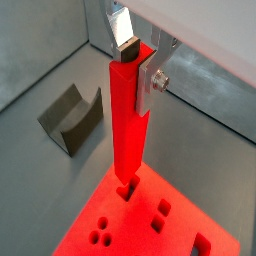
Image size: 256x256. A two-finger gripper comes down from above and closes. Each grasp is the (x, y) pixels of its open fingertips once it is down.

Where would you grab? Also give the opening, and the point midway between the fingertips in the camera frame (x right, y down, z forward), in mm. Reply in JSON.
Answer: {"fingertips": [[85, 109], [96, 126]], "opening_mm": 52, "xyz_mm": [-82, -20, 377]}

